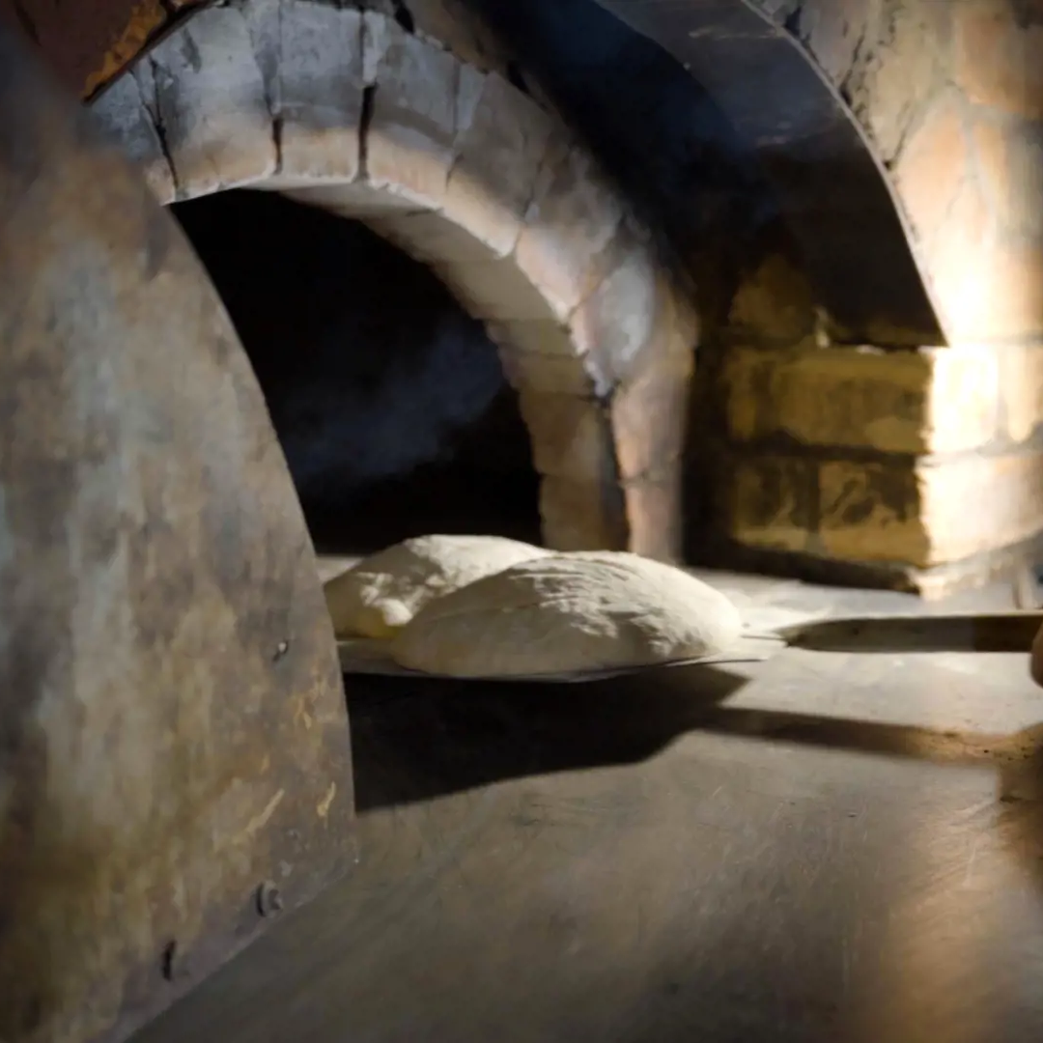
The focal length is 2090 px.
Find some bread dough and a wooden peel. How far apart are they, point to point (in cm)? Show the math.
Bread dough: pixel (567, 618), depth: about 152.4 cm
Wooden peel: pixel (1026, 626), depth: about 157.0 cm
Gap in the image plane: about 33.9 cm
Depth gap = 157.0 - 152.4 = 4.6 cm
Total distance = sqrt(gap in the image plane^2 + depth gap^2) = sqrt(33.9^2 + 4.6^2) = 34.2 cm
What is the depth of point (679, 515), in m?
2.162
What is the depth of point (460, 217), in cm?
180.5
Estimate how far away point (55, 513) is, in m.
1.053
